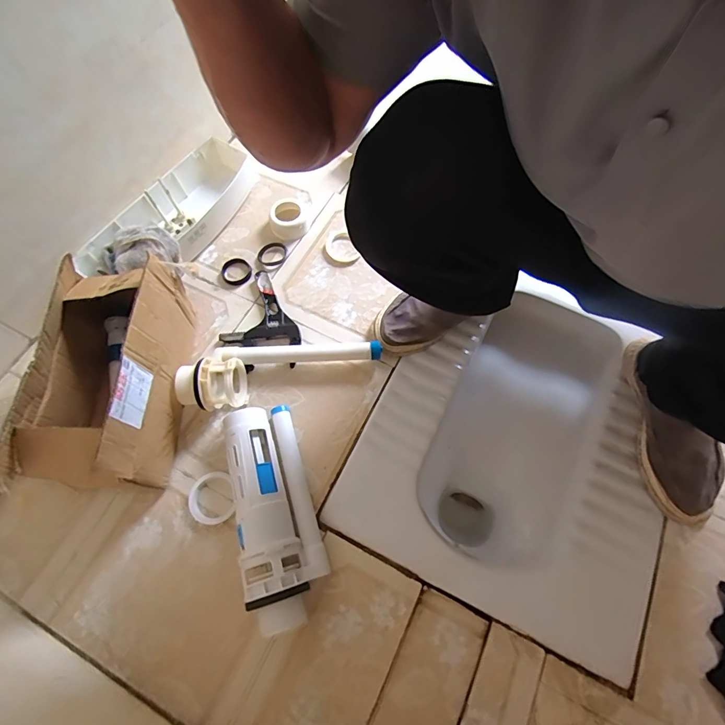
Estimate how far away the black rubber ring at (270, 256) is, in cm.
74.3
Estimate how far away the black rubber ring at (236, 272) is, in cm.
73.1
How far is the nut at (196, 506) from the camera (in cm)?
57.5
